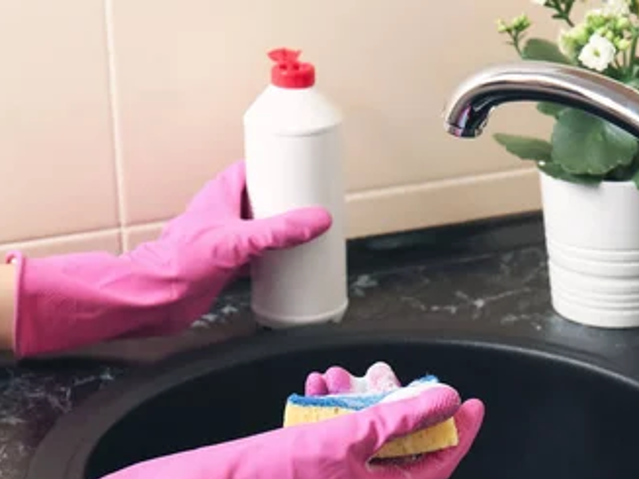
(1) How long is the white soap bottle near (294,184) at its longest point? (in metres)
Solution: 0.21 metres
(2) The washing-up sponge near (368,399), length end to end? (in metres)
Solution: 0.11 metres
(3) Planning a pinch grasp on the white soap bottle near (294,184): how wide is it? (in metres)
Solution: 0.07 metres
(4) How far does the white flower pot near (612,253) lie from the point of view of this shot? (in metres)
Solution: 1.55 metres
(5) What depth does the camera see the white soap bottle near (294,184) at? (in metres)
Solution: 1.52 metres
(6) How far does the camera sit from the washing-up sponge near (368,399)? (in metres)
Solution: 1.38 metres
